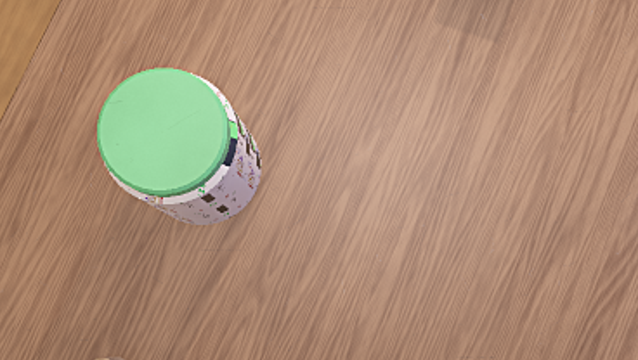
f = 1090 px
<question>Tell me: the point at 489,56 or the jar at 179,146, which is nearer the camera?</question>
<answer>jar at 179,146</answer>
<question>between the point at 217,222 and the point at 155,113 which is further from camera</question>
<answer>point at 217,222</answer>
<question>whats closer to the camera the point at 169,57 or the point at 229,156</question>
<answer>point at 229,156</answer>
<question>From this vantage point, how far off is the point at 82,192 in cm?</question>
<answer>74</answer>
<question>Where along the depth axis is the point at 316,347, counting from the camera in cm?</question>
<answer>72</answer>
